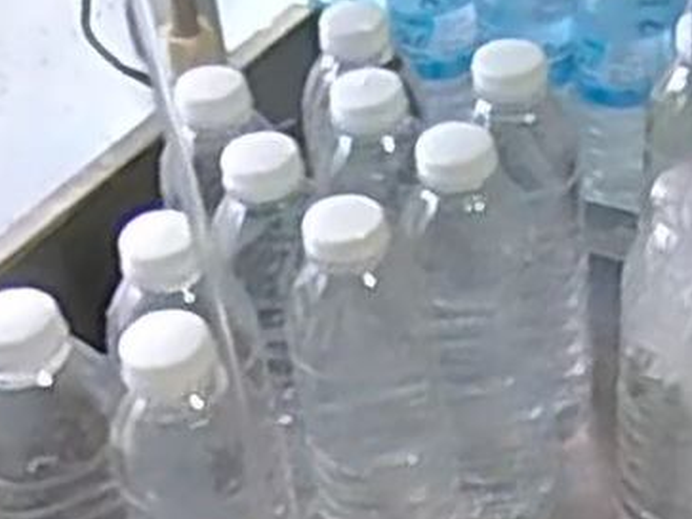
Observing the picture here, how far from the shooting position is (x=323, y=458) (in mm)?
596

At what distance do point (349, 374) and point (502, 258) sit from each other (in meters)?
0.09

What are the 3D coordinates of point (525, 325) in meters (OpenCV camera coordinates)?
(0.081, 0.030, 0.652)

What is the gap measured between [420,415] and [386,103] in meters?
0.13

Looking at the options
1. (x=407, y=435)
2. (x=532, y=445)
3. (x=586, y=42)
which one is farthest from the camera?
(x=586, y=42)

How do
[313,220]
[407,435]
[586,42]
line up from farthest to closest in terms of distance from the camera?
[586,42] > [407,435] > [313,220]

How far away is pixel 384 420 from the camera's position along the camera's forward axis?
1.974 ft

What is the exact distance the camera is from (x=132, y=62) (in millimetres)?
866

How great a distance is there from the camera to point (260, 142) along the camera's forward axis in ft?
1.95

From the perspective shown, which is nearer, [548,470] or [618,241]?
[548,470]

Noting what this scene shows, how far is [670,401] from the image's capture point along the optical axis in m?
0.58

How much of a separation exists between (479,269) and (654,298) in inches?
3.41

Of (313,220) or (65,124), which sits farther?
(65,124)

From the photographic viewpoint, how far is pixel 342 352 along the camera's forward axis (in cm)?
59.2

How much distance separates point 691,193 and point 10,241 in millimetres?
372

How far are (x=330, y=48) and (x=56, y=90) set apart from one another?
27.0cm

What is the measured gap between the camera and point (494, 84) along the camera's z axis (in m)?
0.62

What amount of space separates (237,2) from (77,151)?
0.13m

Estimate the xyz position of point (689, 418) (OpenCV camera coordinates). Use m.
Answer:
(0.139, 0.065, 0.582)

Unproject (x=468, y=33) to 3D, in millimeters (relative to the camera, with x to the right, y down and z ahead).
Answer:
(73, -136, 864)

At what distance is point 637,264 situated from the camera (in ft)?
1.86

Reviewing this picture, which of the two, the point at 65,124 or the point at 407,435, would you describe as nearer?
the point at 407,435

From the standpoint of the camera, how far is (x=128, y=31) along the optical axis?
2.816 ft
